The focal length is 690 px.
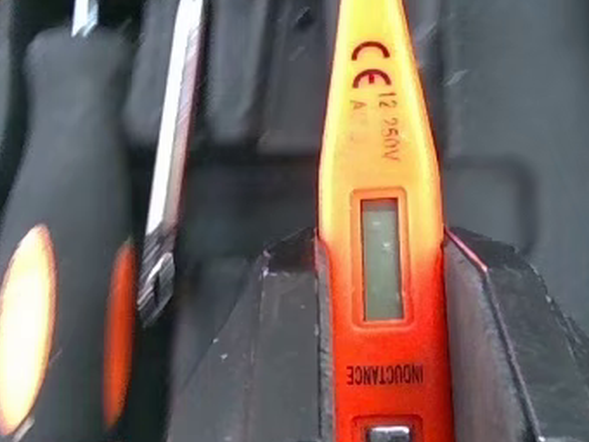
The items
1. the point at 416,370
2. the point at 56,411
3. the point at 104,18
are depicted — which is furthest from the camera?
the point at 104,18

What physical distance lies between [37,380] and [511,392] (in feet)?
0.247

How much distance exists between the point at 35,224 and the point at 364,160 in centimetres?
5.7

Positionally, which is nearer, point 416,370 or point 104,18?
point 416,370

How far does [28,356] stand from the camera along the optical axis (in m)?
0.108

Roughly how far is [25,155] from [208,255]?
36 millimetres

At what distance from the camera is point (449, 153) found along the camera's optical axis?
12.1 cm

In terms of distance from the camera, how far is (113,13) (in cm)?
13.1

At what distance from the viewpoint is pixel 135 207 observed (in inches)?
4.76

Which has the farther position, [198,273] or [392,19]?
[198,273]

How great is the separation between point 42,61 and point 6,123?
1.3cm

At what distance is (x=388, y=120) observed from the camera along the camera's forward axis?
0.092m

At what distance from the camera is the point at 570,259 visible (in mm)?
113

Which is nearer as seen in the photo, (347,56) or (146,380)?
(347,56)

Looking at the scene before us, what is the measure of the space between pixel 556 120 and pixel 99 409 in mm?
91

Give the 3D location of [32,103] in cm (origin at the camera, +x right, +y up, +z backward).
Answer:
(-4.7, 2.1, -12.4)

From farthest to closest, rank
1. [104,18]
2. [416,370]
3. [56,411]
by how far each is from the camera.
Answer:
[104,18]
[56,411]
[416,370]

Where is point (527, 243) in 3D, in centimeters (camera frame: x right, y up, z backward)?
(4.0, -0.4, -11.5)

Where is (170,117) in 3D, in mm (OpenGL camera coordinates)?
(-21, 18, -117)

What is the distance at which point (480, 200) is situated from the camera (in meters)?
0.119

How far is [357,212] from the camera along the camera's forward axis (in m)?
0.088

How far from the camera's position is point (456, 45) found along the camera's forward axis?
0.125 meters
